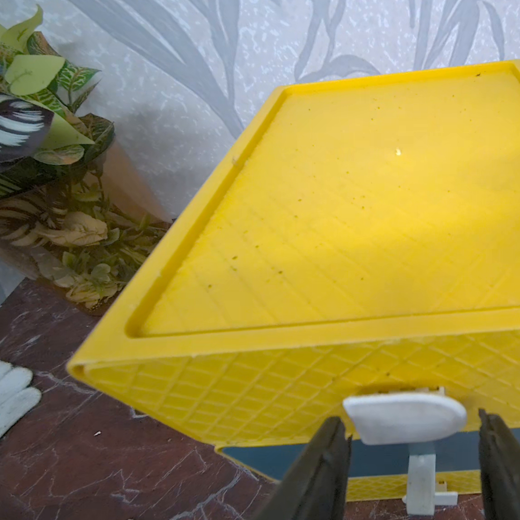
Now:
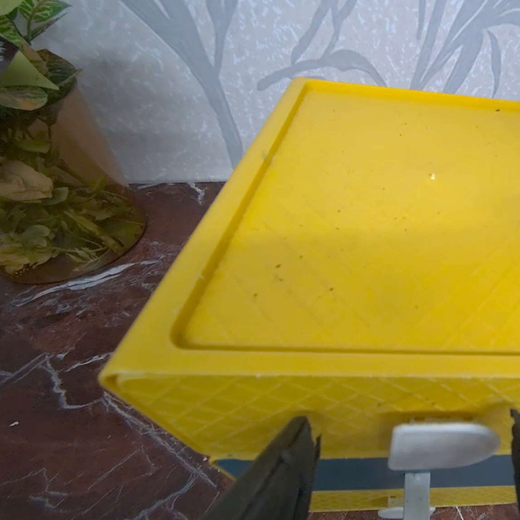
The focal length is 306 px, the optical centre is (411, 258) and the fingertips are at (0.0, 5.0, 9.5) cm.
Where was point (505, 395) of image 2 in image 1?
[458, 358]
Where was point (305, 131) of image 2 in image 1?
[279, 132]
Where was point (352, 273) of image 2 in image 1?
[304, 253]
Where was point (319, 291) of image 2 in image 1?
[268, 275]
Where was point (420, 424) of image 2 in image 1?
[369, 396]
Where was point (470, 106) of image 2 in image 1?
[448, 77]
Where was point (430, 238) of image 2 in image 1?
[388, 209]
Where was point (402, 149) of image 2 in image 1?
[372, 131]
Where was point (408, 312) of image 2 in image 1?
[353, 284]
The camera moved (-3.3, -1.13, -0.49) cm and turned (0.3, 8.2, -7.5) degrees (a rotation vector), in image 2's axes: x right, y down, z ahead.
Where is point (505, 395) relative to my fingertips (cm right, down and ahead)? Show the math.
Match in image 1: (458, 358)
Lens distortion: small
With the camera's turn undone = (458, 358) rotated by (-0.3, -8.2, 7.5) degrees = (401, 361)
Disparity in x = 401 - 505 = -104 px
Pixels from centre = 401 - 411 = -10 px
Depth = (focal length * move right - pixels from centre * move ahead) / disparity = (306 * (-3.3) - (-10) * (-0.49)) / (-104) = (-1009.8 - 4.9) / (-104) = -1014.7 / (-104) = 9.8 cm
Right of the camera ≈ 3.0 cm
Down from the camera ≈ 4.1 cm
Offset = (right, down, depth) - fingertips = (3.0, 4.1, 9.8) - (0.0, 5.0, 9.5) = (3.0, -0.9, 0.3) cm
Would the fingertips close on that exact spot? maybe
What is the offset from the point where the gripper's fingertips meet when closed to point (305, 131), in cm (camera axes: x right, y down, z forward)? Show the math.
Match in image 1: (279, 132)
Lens distortion: small
With the camera's turn undone = (279, 132) rotated by (-0.3, -8.2, 7.5) degrees = (243, 105)
Disparity in x = 243 - 305 = -62 px
Pixels from centre = 243 - 411 = -168 px
Depth = (focal length * move right - pixels from centre * move ahead) / disparity = (306 * (-3.3) - (-168) * (-0.49)) / (-62) = (-1009.8 - 82.32) / (-62) = -1092.12 / (-62) = 17.6 cm
Right of the camera ≈ -6.1 cm
Down from the camera ≈ -6.9 cm
Offset = (right, down, depth) - fingertips = (-6.1, -6.9, 17.6) - (0.0, 5.0, 9.5) = (-6.1, -11.9, 8.1) cm
Would the fingertips close on that exact spot? no
